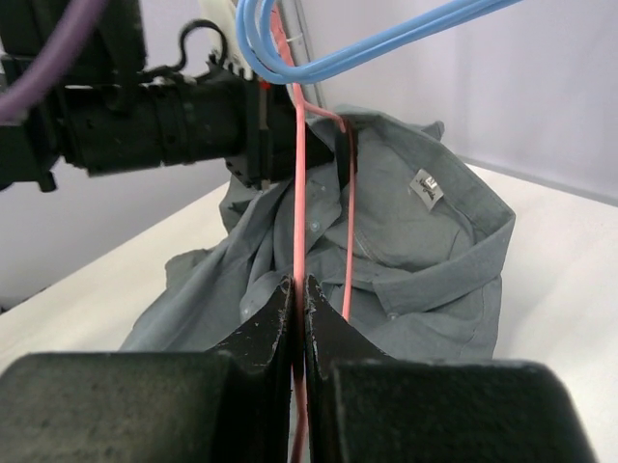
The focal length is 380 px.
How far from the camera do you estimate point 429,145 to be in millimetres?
311

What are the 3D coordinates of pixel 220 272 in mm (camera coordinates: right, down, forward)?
(-91, 39, 391)

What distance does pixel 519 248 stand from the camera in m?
0.42

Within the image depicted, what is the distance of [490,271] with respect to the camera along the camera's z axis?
0.29 metres

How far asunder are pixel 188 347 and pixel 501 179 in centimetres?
45.2

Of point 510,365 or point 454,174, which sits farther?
point 454,174

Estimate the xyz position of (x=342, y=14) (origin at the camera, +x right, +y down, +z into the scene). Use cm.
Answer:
(5.8, -38.5, 65.6)

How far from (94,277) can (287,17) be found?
23.27 inches

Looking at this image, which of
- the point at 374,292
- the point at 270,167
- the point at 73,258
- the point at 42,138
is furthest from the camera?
the point at 73,258

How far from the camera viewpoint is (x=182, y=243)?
607mm

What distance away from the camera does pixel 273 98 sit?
0.27m

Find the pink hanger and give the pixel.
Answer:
(300,183)

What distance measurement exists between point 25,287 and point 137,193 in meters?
0.25

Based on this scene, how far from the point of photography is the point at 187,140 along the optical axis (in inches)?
9.95

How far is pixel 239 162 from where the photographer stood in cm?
28.8

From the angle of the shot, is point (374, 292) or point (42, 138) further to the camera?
point (374, 292)

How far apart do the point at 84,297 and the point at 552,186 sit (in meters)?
0.69

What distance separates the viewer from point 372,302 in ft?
1.13
